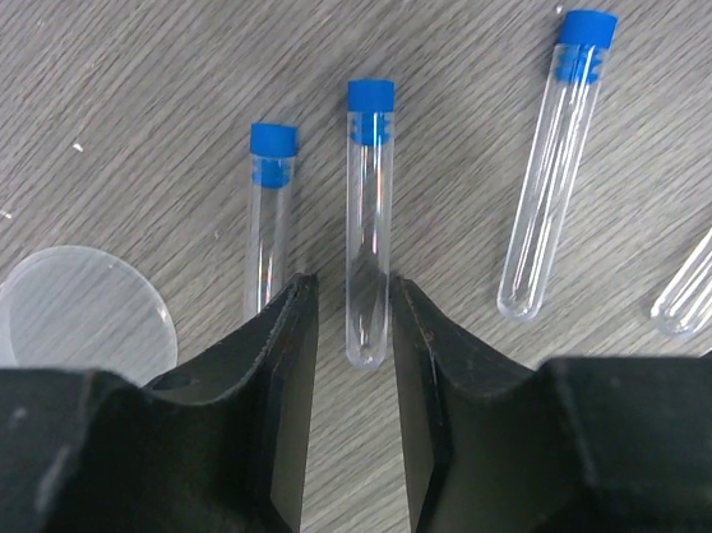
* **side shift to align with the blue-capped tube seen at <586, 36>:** 5.9 cm right
